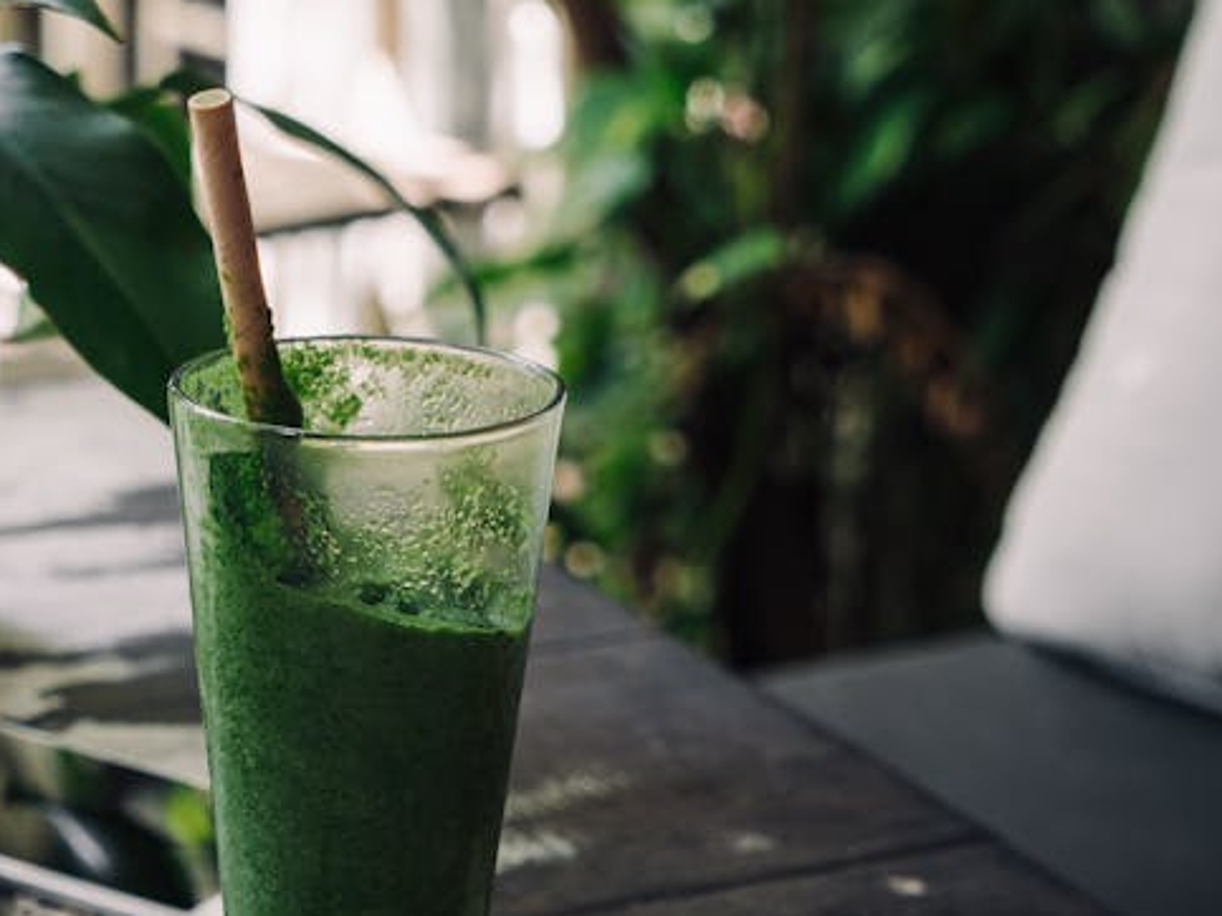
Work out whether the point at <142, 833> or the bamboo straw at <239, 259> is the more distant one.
the point at <142, 833>
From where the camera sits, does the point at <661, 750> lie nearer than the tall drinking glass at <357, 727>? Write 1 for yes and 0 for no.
0
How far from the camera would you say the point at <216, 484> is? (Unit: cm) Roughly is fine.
approximately 79 cm
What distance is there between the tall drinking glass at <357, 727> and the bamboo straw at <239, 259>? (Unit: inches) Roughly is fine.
approximately 4 in
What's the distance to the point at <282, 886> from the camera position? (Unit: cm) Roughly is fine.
approximately 81 cm
